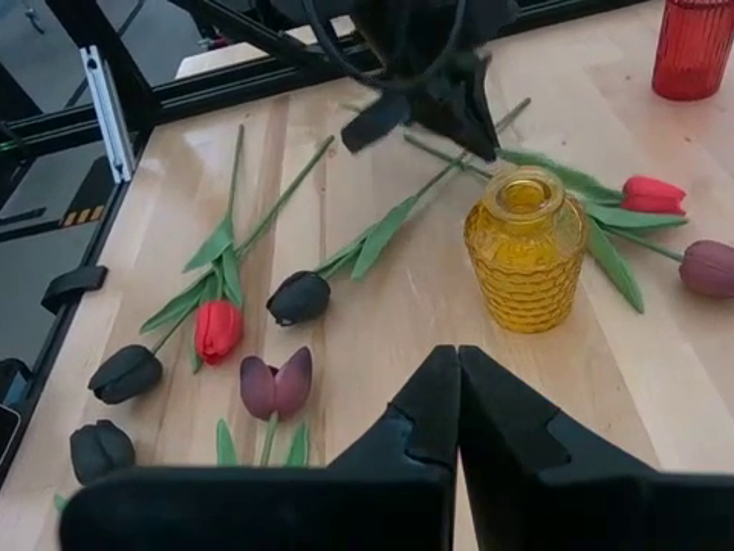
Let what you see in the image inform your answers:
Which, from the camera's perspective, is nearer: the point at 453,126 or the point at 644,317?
the point at 644,317

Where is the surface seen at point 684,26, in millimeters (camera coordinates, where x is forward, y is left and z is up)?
(381, -261, 205)

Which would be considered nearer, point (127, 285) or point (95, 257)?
point (127, 285)

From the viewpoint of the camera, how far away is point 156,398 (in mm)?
368

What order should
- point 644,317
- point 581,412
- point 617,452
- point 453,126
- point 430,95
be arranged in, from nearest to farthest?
point 617,452 → point 581,412 → point 644,317 → point 430,95 → point 453,126

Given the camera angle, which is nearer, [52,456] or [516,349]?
[516,349]

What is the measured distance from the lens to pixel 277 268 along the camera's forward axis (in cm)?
42.2

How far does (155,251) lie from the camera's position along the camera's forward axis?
0.480 m

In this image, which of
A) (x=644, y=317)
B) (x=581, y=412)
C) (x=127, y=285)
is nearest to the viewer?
(x=581, y=412)

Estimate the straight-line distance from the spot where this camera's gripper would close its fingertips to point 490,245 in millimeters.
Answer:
177

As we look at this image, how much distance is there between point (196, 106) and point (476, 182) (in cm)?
39.0

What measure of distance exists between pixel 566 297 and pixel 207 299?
0.273 meters

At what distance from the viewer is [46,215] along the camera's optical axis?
2.233 metres

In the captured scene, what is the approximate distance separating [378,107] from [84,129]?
0.487m

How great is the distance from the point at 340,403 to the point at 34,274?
203.4 cm

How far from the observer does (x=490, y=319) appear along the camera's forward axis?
0.333m

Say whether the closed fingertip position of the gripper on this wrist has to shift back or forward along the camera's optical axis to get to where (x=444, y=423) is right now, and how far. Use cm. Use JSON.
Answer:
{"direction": "back", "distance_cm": 3.9}

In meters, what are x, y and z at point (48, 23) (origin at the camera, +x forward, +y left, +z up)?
(3.728, 2.252, 1.788)

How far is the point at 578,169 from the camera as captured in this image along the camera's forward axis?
401mm

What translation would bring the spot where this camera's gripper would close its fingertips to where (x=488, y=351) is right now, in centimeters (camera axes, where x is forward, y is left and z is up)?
(21.1, -5.9, -3.1)

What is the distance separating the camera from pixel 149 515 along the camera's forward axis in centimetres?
3.7

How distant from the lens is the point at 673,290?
30.7cm

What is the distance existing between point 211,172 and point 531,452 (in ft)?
1.756

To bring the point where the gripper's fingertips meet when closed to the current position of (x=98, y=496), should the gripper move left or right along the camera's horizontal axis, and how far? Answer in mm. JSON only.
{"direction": "left", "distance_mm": 40}

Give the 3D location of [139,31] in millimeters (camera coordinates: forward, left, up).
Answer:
(3344, 1462, 1582)

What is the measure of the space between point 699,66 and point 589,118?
97 mm

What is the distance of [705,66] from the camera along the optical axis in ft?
1.300
